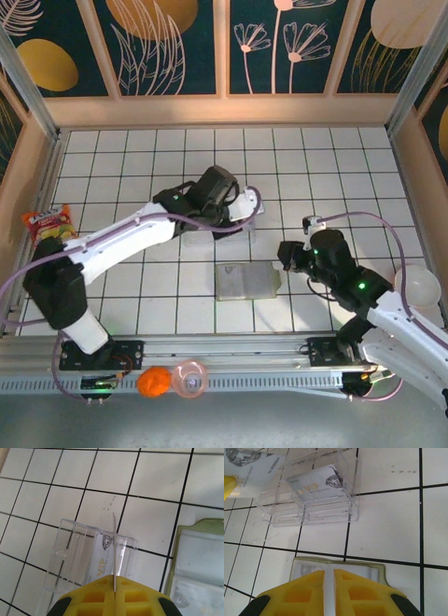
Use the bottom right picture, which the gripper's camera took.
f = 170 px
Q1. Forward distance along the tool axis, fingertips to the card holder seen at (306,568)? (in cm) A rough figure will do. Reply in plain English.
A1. Projected onto the approach axis, the distance from the fingertips to the card holder seen at (306,568) comes to 13 cm.

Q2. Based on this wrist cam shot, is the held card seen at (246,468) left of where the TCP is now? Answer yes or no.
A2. Yes.

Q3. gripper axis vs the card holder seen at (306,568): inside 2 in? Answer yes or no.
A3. No.

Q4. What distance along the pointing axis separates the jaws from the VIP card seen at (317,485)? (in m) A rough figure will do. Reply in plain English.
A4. Looking down the gripper's axis, the fingertips are behind the VIP card seen at (317,485) by 0.17 m.

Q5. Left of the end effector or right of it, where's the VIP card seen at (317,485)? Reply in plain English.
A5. With the gripper as reference, the VIP card seen at (317,485) sits to the left.

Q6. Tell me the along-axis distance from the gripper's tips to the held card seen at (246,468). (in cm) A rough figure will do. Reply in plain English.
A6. Along where the gripper points, the separation between its tips and the held card seen at (246,468) is 7 cm.

